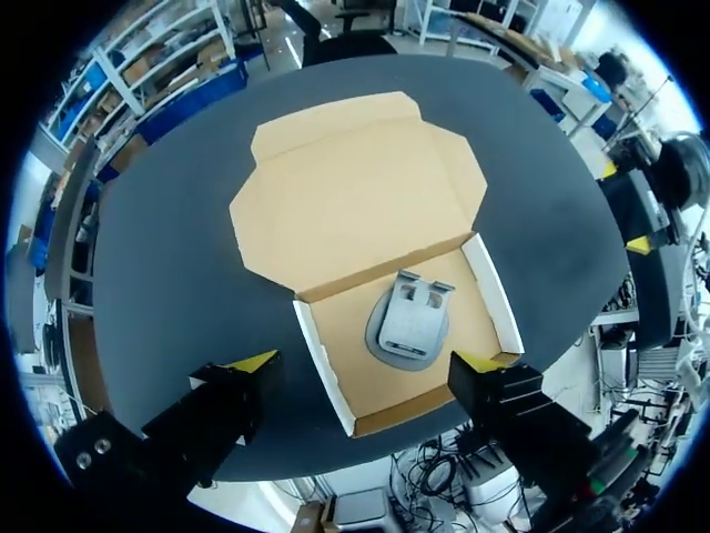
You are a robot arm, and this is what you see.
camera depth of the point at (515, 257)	266 mm
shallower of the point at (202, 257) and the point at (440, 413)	The point at (440, 413)
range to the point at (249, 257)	199 mm
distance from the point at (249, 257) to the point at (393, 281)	153 mm
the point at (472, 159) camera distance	223 mm
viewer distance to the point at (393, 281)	257 mm
